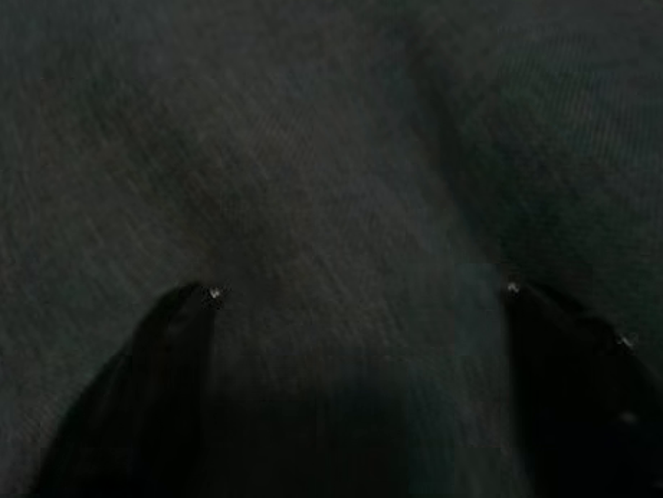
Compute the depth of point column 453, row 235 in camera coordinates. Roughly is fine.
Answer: 108 mm
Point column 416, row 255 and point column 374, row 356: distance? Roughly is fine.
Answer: 20 mm
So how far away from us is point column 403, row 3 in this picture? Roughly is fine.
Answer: 128 mm
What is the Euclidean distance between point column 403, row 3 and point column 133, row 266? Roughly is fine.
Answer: 80 mm
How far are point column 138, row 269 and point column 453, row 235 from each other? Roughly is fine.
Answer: 58 mm
